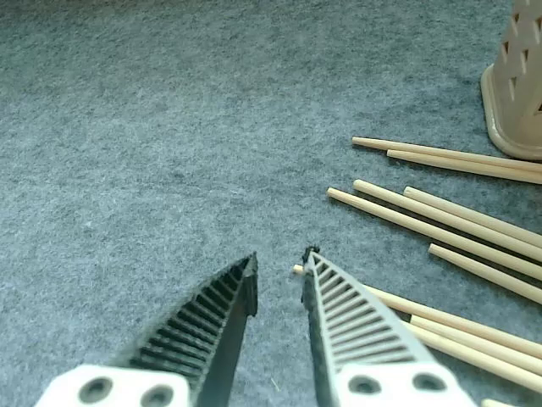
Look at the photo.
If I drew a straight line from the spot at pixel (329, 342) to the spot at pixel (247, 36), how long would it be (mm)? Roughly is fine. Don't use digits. two hundred sixty-four millimetres
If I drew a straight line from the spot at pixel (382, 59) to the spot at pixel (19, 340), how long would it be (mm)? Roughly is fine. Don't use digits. two hundred seventy-one millimetres
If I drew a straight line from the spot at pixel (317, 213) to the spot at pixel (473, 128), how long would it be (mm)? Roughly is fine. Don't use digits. one hundred one millimetres
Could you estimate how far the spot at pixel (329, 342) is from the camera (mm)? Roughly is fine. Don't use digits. ninety millimetres
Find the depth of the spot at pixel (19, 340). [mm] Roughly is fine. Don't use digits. one hundred ninety-nine millimetres
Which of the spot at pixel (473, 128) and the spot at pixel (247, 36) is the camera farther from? the spot at pixel (247, 36)
